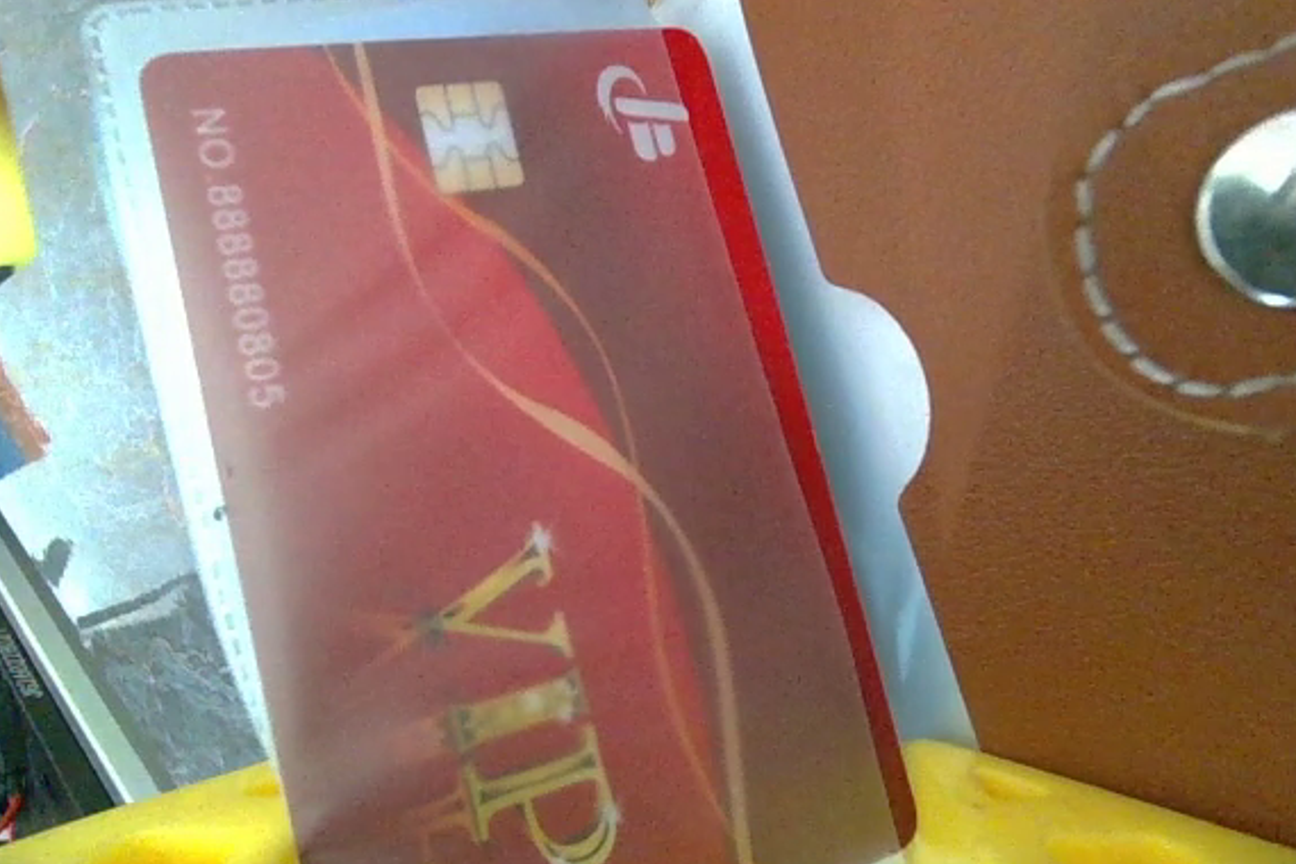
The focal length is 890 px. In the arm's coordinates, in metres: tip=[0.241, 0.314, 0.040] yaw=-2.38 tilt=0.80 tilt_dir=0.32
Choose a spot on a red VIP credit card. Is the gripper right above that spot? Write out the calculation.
Red VIP credit card: at (580, 719)
Spot straight below the gripper: (647, 784)
Offset right in the image ≈ 0.007 m (measured parallel to the ground, though from here the point appears left of the landing spot)
Offset up in the image ≈ 0.016 m
Image right, in the arm's axes = (cos(yaw), sin(yaw)) = (cos(-2.38), sin(-2.38)) = (-0.724, -0.690)
Image up, in the arm's axes = (-sin(yaw), cos(yaw)) = (0.690, -0.724)
Move = offset right · image right + offset up · image up = 0.007 · (-0.724, -0.690) + 0.016 · (0.690, -0.724) = (0.006, -0.016) m
Target = tip + move = (0.241, 0.314) + (0.006, -0.016) = (0.247, 0.298) m
Length of the move = √(0.006² + (-0.016)²) = 0.017 m
Lined up (within 0.02 m)? 0.017 < 0.02, so yes
